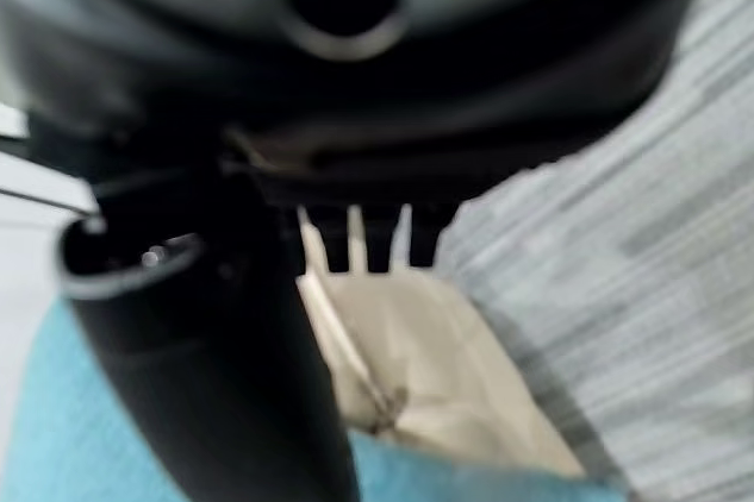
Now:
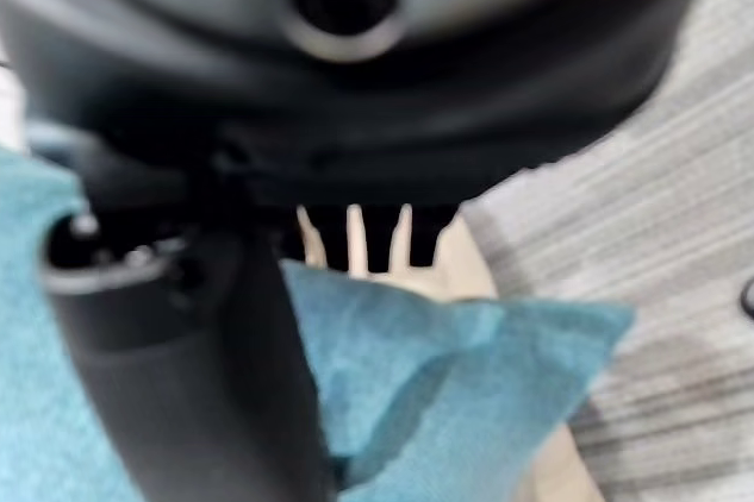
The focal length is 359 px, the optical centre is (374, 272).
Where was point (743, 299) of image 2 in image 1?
out of view
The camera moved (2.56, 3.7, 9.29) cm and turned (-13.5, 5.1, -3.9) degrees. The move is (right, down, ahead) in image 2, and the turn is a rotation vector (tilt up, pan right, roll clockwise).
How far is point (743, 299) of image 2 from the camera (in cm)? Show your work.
Same point in image 1: out of view, so can't triangulate
Depth: about 41.7 cm
